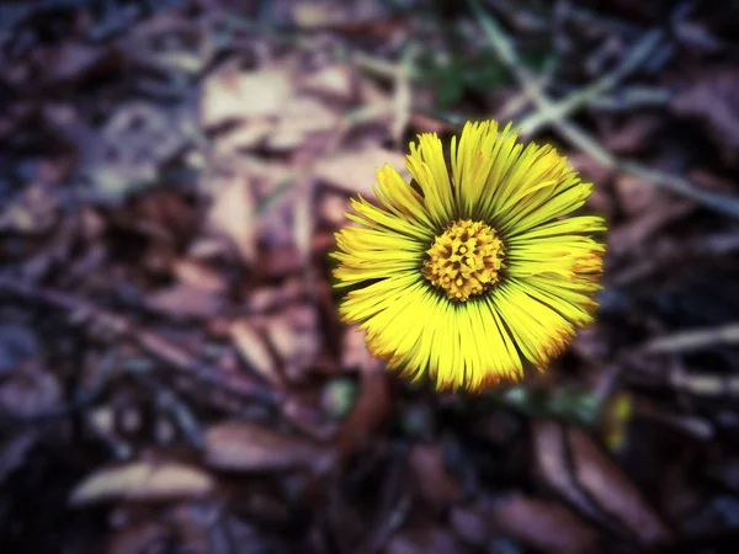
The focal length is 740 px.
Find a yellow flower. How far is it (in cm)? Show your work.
Location: (471, 259)
Edge pixels: (367, 337), (579, 180)
Span in the image = sqrt((579 - 367)^2 + (337 - 180)^2) = 264 px
Physical span: about 2.6 cm
Distance from the camera = focal length * physical span / span in the image = 740 * 2.6 / 264 = 7.3 cm
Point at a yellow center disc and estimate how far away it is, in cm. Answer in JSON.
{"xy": [464, 260], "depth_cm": 7.7}
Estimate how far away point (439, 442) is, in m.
0.10
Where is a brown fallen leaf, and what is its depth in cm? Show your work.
Location: (143, 483)
Edge pixels: (73, 489), (212, 478)
Span in the image = sqrt((212 - 73)^2 + (489 - 478)^2) = 139 px
Physical span: about 1.9 cm
Distance from the camera = focal length * physical span / span in the image = 740 * 1.9 / 139 = 10.1 cm
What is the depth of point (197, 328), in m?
0.11
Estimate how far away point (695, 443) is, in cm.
9.5
